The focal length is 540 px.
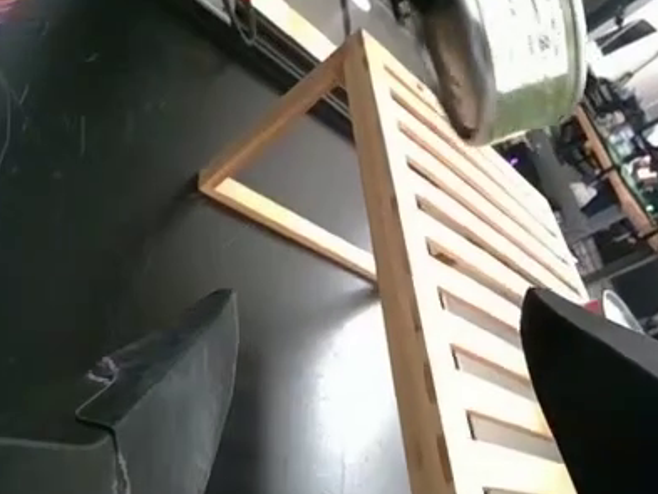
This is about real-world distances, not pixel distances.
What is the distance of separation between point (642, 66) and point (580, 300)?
14.074 feet

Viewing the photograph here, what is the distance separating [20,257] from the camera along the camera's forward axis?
0.286 metres

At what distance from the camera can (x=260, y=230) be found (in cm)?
44.3

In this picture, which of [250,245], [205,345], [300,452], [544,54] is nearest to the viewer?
[205,345]

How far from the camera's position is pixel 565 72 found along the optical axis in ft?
0.583

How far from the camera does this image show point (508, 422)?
229 millimetres

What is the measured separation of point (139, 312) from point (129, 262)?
0.033 m

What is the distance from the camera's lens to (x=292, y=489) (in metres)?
0.348

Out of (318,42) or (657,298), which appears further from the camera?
(657,298)

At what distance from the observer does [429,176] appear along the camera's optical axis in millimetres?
296

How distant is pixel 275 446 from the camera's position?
0.353m

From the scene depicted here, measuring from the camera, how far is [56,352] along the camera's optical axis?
27.8cm

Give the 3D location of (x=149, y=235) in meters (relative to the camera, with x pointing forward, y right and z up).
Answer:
(0.357, -0.116, 0.008)

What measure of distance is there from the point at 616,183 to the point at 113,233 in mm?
3517

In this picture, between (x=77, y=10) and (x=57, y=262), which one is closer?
(x=57, y=262)

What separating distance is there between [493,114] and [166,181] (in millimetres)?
267

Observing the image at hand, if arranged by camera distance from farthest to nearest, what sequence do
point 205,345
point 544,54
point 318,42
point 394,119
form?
point 318,42
point 394,119
point 544,54
point 205,345

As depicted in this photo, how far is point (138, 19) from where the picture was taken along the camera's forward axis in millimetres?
449

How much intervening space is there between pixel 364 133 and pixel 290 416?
0.667ft

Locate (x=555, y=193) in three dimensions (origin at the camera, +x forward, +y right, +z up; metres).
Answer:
(3.375, 1.419, 0.337)

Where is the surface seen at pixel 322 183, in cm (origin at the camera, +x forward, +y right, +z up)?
(55.0, -0.7, 6.5)

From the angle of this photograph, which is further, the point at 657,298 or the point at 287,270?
the point at 657,298

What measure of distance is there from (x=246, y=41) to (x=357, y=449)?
388 millimetres
